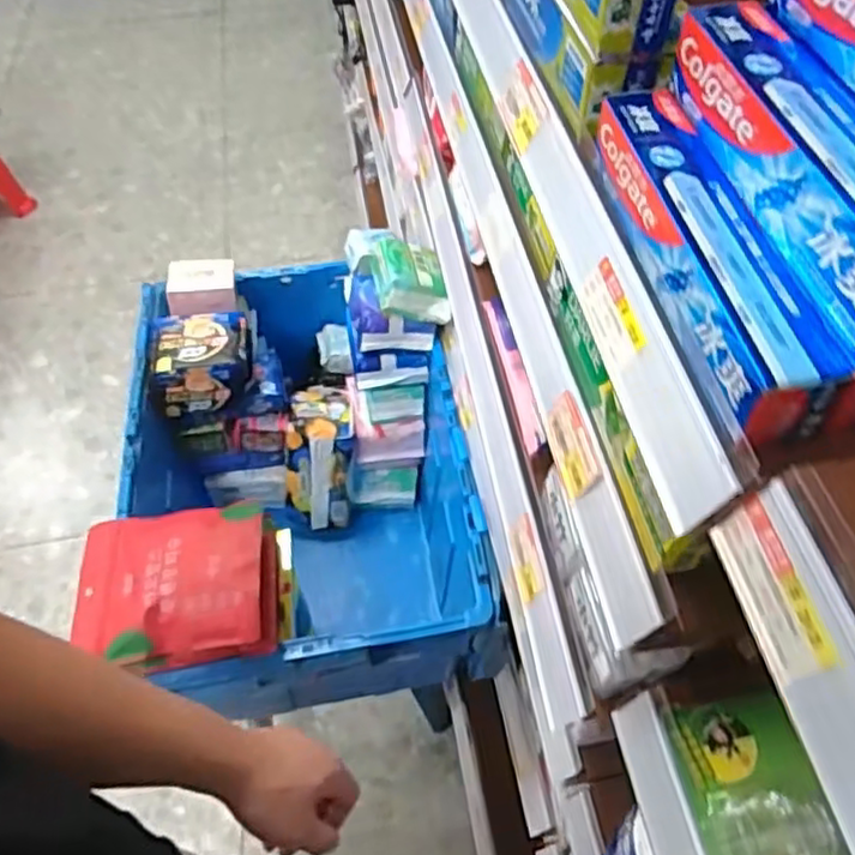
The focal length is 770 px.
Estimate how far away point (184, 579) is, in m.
0.79
